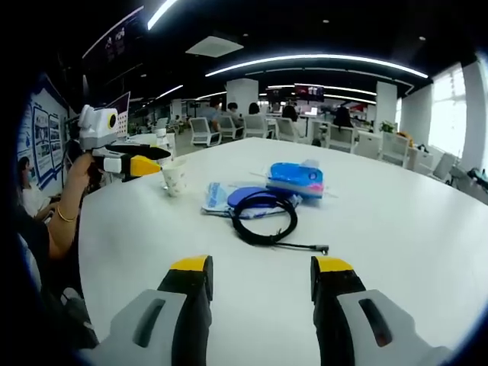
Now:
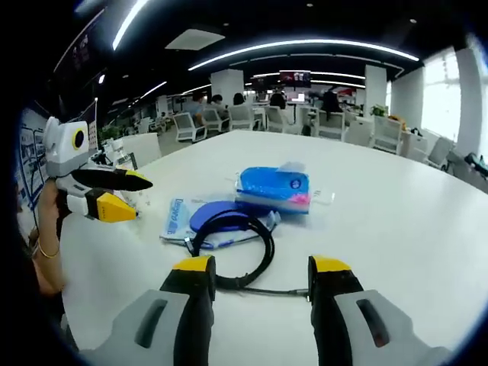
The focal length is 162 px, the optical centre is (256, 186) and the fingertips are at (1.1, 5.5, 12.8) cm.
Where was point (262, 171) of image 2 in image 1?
[287, 166]
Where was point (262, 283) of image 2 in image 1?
[289, 241]
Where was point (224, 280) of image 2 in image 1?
[260, 238]
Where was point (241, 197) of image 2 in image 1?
[271, 182]
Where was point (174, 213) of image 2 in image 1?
[214, 193]
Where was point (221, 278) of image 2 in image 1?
[258, 236]
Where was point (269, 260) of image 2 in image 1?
[294, 225]
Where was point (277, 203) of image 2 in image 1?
[299, 189]
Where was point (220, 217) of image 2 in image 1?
[254, 197]
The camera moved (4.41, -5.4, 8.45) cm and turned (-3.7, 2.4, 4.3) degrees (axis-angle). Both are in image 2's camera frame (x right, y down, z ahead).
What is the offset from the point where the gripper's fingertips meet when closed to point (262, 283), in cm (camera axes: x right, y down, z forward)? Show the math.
In image 1: (289, 241)
Lens distortion: too large to triangulate
Depth by eye ≈ 18.7 cm
Right of the camera ≈ 0.8 cm
Down from the camera ≈ 12.8 cm
Offset = (right, down, depth) - fingertips = (0.8, 12.8, 18.7) - (1.1, 5.5, 12.8) = (-0.3, 7.3, 5.9) cm
Between the fingers? no
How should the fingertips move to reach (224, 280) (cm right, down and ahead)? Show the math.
In image 1: (260, 238)
Lens distortion: too large to triangulate
Depth by eye ≈ 18.0 cm
Right of the camera ≈ -4.1 cm
Down from the camera ≈ 12.1 cm
Offset = (right, down, depth) - fingertips = (-4.1, 12.1, 18.0) - (1.1, 5.5, 12.8) = (-5.2, 6.6, 5.2) cm
Between the fingers? no
